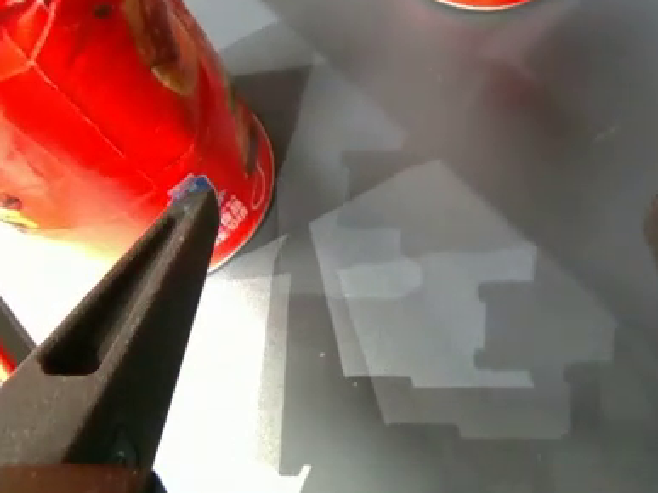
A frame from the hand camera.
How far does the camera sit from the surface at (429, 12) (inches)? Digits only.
7.9

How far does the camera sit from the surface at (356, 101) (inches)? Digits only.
7.6

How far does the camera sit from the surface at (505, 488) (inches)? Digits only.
5.8

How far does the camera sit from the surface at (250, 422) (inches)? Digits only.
6.3

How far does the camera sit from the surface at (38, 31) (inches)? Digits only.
3.4

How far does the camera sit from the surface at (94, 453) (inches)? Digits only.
3.0

